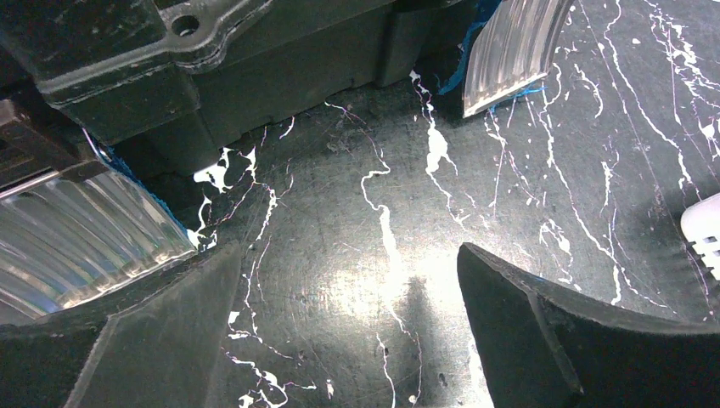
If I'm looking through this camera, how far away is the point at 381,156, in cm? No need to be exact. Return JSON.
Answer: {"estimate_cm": 20}
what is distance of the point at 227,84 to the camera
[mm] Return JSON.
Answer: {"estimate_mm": 145}
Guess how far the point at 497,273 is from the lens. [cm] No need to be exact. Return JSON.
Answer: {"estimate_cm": 11}
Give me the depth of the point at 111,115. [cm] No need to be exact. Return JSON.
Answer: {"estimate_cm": 10}
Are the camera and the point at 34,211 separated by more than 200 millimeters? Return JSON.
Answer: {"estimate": false}
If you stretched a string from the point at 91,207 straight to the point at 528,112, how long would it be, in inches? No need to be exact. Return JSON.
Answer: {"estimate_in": 9}
